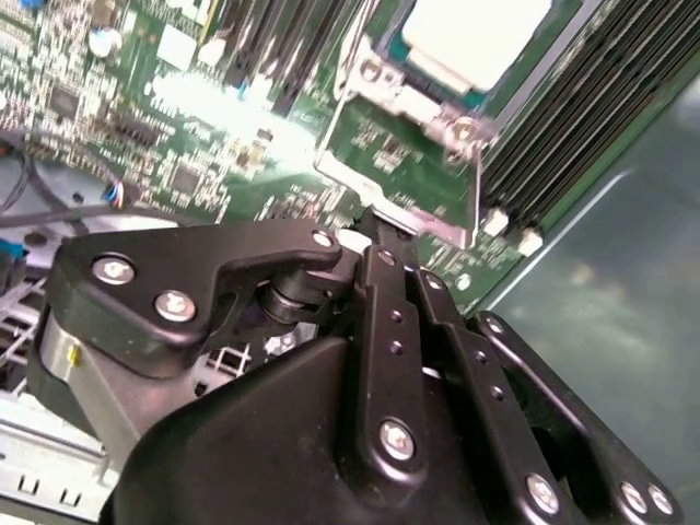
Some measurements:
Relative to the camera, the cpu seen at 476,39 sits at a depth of 16.2 centimeters.
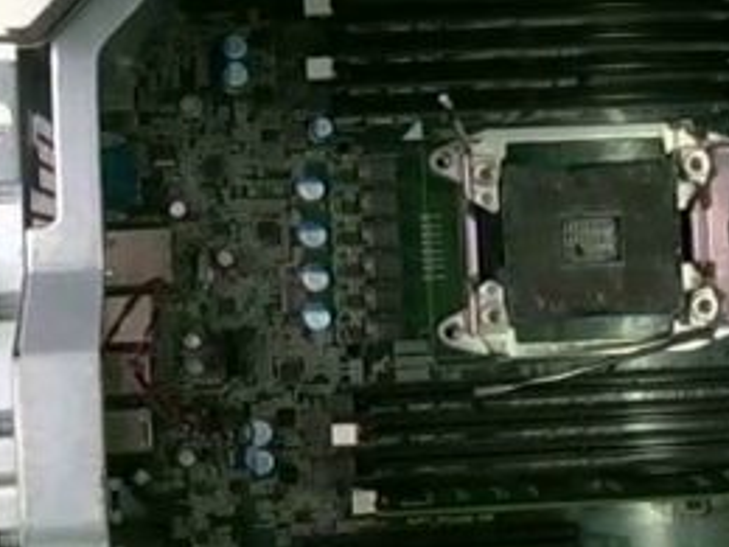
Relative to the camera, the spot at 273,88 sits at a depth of 36.1 centimeters.
